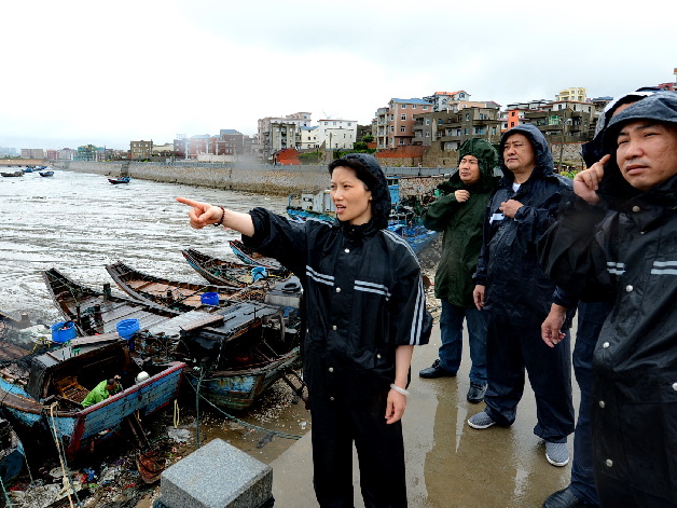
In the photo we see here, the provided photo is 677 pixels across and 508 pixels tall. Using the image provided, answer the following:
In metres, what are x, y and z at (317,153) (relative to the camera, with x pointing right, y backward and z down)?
(-3.21, -62.67, -14.56)

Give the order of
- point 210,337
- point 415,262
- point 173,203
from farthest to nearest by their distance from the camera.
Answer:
point 173,203
point 210,337
point 415,262

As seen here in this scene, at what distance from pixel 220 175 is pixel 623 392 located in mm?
60570

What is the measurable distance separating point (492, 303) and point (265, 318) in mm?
4098

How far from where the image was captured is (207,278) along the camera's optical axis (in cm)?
1360

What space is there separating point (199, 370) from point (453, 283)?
395 cm

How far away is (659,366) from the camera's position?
1619mm

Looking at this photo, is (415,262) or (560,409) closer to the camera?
(415,262)

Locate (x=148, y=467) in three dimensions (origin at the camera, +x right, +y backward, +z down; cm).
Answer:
(-236, -542, 262)

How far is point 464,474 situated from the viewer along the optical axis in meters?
3.51

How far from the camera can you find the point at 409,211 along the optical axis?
19.5 metres

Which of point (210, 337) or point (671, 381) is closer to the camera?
point (671, 381)

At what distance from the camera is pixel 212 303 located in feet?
27.8

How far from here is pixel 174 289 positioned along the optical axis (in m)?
11.7

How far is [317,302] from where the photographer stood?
2602 mm

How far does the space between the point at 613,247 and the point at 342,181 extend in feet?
4.35

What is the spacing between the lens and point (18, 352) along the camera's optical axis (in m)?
7.91

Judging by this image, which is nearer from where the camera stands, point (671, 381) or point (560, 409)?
point (671, 381)

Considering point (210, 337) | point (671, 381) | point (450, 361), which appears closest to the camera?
point (671, 381)

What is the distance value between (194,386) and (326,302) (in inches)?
191

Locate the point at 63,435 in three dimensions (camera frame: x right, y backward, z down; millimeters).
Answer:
(-3377, -5287, 2202)

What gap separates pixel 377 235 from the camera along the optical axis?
8.28 feet

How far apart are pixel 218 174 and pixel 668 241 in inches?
2408
